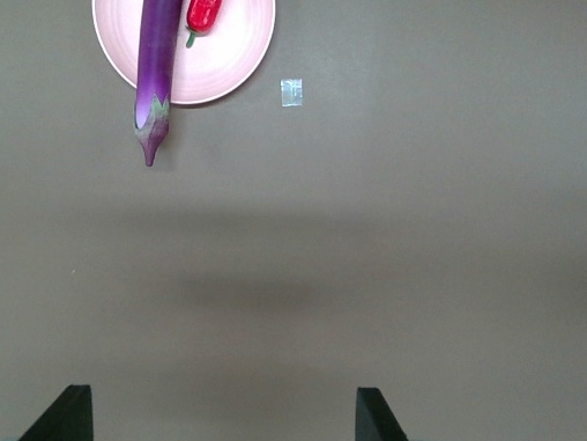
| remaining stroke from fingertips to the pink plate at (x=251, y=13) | 14 in. |
